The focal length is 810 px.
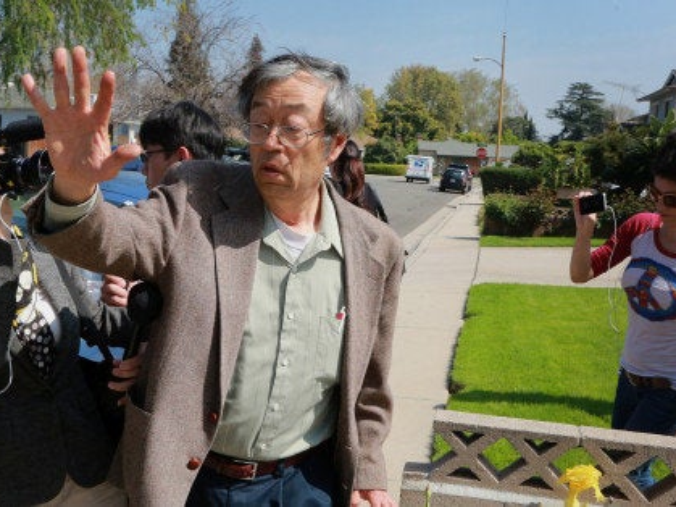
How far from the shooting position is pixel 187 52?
21.3 meters

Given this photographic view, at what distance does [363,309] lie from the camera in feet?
6.88

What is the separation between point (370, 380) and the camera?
2272 millimetres

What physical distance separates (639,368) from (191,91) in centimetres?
1791

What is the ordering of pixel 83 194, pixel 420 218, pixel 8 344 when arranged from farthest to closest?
1. pixel 420 218
2. pixel 8 344
3. pixel 83 194

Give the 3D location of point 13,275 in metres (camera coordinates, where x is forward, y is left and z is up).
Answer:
(1.80, 0.74, -0.05)

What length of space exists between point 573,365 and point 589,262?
3.58m

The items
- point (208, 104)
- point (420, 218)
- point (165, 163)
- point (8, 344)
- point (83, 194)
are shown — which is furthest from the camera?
point (420, 218)

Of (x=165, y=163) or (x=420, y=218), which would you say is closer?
(x=165, y=163)

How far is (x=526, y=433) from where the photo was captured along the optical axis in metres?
3.46

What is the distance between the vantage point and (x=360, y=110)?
2.16 meters

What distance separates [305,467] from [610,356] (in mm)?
5786

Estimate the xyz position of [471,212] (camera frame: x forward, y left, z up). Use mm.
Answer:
(28708, -4633, 1431)

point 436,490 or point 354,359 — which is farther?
point 436,490

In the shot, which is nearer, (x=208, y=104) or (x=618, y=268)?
(x=618, y=268)

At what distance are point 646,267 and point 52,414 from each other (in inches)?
94.3

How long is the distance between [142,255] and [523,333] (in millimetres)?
6801

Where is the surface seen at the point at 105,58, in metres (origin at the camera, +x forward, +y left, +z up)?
(25.10, 7.28, 6.11)

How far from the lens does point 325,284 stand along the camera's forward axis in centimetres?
203

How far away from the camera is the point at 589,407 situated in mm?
5790

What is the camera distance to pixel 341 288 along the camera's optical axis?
2.07 meters

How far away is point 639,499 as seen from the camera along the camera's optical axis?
3396mm

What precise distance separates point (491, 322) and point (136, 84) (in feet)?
62.6
